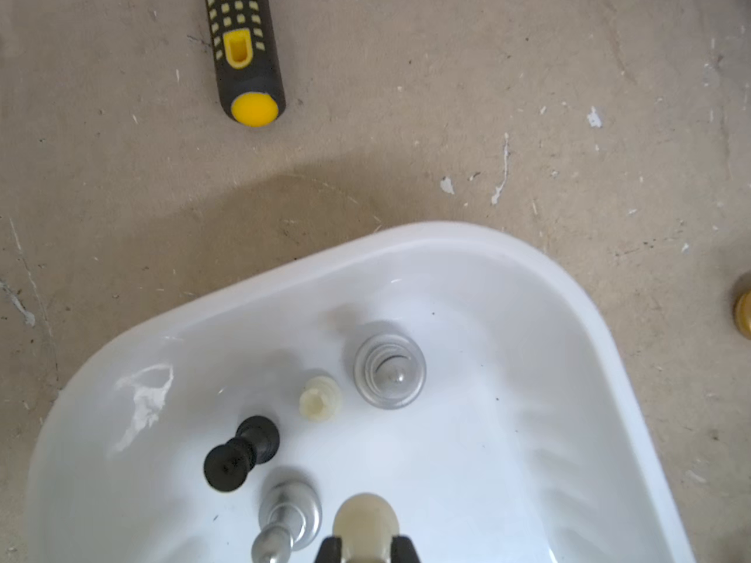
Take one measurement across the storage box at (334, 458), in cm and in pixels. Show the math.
Physical size ≈ 16.4 cm
Endpoints: (32, 458), (657, 458)
Apparent size = 657 - 32 = 625 px
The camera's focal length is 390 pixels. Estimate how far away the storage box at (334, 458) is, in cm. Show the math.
Distance = focal length * physical size / apparent size = 390 * 16.4 / 625 = 10.2 cm
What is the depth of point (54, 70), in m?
0.18
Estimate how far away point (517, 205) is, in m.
0.17
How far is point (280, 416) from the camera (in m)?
0.17
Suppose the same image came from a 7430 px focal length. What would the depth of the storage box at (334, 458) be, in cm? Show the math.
Distance = focal length * physical size / apparent size = 7430 * 16.4 / 625 = 195.0 cm
